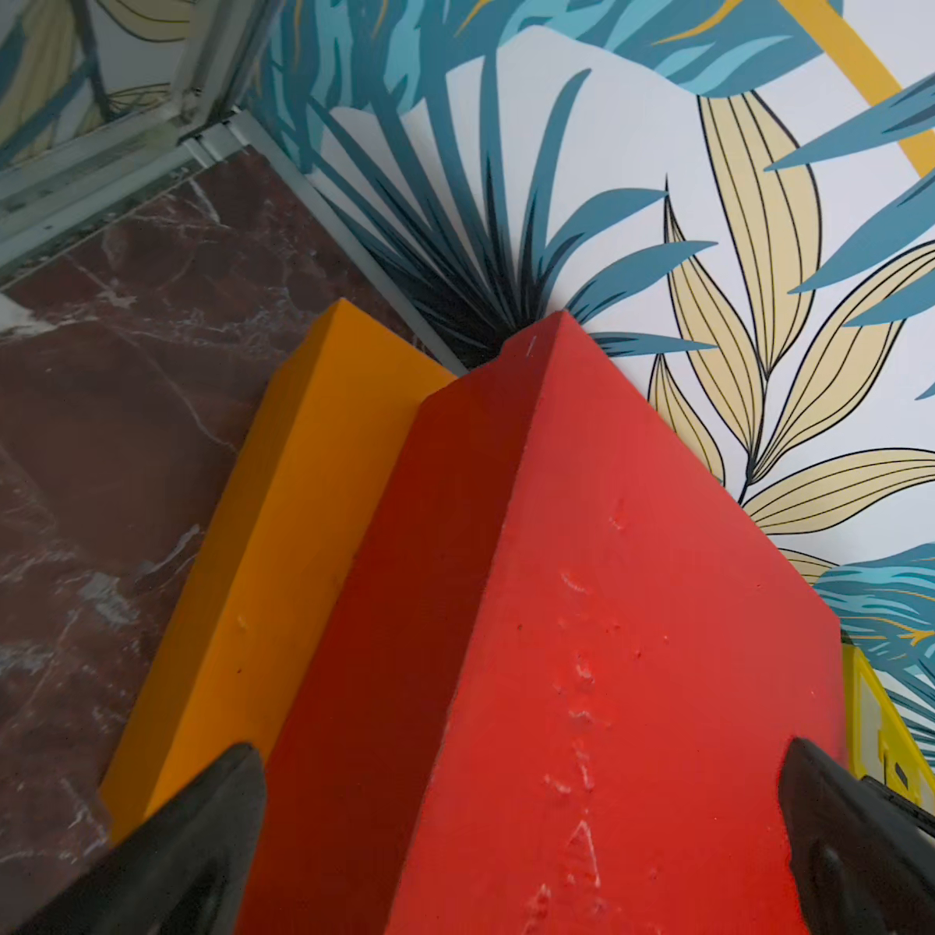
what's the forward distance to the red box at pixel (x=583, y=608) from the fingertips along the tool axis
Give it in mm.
102 millimetres

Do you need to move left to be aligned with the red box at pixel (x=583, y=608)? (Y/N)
N

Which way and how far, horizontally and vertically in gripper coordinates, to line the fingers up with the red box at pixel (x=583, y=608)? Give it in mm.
right: 26 millimetres, then down: 56 millimetres

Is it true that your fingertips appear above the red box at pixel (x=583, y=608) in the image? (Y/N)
N

